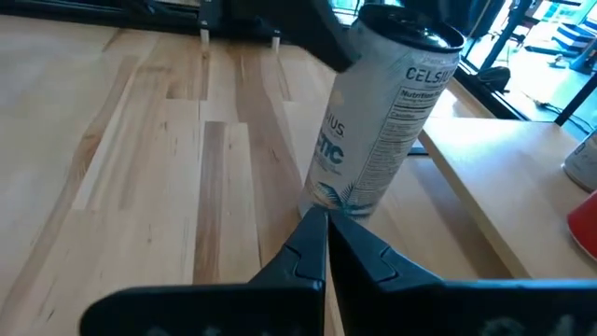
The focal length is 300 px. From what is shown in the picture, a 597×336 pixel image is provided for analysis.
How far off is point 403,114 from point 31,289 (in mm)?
231

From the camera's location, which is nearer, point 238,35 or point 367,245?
point 367,245

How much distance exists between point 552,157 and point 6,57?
1.937 feet

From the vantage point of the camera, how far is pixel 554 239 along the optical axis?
217 millimetres

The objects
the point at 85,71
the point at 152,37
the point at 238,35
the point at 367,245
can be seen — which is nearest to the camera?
the point at 367,245

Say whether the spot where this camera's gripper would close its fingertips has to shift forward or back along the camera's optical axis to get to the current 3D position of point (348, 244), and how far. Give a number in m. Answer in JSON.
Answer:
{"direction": "back", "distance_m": 0.033}

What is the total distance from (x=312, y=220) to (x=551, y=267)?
0.655 ft

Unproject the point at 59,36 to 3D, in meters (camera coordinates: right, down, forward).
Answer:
(-0.318, -0.171, 0.387)

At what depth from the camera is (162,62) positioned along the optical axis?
0.386 meters

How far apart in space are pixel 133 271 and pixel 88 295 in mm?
26

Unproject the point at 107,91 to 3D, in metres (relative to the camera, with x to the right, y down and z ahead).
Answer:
(-0.211, -0.083, 0.322)

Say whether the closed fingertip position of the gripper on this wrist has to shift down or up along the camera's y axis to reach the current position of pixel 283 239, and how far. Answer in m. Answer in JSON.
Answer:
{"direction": "down", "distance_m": 0.035}

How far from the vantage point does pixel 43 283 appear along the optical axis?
0.177 metres

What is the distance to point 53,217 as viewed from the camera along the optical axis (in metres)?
0.207

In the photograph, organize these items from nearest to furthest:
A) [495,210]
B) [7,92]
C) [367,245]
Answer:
1. [367,245]
2. [495,210]
3. [7,92]

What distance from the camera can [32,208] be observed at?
21.0 cm

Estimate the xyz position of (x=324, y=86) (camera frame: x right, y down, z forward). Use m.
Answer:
(0.027, -0.114, 0.418)

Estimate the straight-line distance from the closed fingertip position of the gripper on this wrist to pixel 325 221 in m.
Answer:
0.019

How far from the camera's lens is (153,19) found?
1.444 feet

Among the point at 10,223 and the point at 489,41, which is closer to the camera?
the point at 10,223

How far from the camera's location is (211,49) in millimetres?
438

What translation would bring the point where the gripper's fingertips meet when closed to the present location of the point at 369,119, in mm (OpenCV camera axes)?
(23, -44, 47)

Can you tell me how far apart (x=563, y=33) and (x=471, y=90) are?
4.716 metres

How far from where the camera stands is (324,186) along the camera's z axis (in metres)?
0.197

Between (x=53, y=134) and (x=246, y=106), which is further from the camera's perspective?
(x=246, y=106)

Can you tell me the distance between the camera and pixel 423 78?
0.456ft

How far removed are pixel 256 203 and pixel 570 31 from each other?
512.8 centimetres
